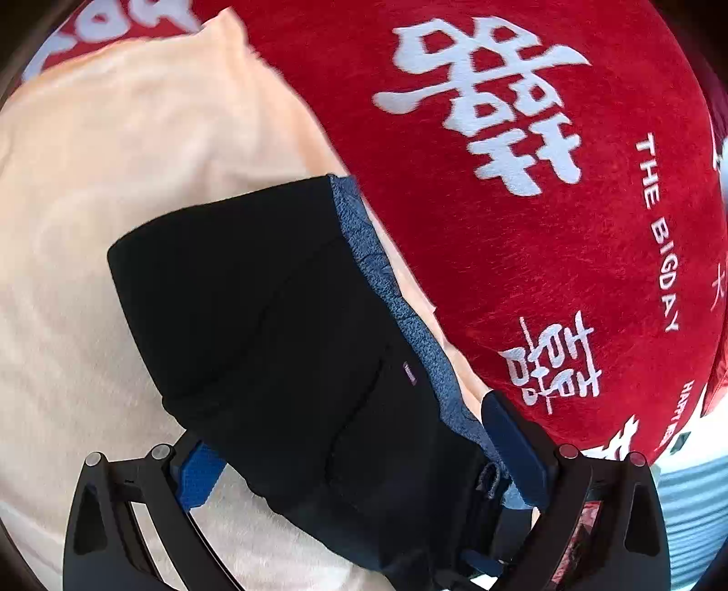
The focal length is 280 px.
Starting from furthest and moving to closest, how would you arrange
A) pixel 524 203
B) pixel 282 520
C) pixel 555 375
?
1. pixel 555 375
2. pixel 524 203
3. pixel 282 520

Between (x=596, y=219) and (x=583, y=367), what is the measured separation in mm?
197

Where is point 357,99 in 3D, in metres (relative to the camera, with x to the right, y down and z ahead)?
(-0.007, -0.175, 0.189)

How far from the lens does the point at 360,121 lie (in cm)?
20.1

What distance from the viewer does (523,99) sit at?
16.4 centimetres

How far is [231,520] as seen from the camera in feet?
0.350

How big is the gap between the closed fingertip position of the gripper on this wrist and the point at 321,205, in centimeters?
10.0

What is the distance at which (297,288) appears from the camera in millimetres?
138

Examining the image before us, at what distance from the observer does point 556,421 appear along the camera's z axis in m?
0.346

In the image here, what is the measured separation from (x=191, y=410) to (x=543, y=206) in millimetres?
288

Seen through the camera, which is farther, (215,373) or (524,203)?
(524,203)

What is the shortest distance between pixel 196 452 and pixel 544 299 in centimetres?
31.9

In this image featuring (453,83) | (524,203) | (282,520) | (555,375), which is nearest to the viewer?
(282,520)

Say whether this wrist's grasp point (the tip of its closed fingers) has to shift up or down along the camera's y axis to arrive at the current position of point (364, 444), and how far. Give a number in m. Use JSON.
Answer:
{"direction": "down", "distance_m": 0.048}

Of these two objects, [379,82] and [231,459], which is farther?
[379,82]

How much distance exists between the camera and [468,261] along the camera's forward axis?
25.7cm

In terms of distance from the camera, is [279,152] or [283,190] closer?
[283,190]

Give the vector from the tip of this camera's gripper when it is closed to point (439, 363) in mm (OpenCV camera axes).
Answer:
(60, 10, 89)

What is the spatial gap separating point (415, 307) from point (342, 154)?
0.159 m

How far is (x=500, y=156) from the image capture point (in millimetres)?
193

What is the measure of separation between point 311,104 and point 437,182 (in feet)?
0.436

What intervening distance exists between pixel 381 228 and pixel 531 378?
0.863 feet

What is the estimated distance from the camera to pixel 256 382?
11.0cm

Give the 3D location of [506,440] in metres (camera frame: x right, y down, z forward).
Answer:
(0.049, 0.046, 0.081)

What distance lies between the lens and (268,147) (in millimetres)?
172

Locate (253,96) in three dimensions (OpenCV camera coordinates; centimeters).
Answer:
(-9.0, -17.0, 16.5)

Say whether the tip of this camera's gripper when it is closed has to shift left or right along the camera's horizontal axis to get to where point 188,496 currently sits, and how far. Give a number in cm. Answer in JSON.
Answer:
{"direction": "left", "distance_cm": 5.4}
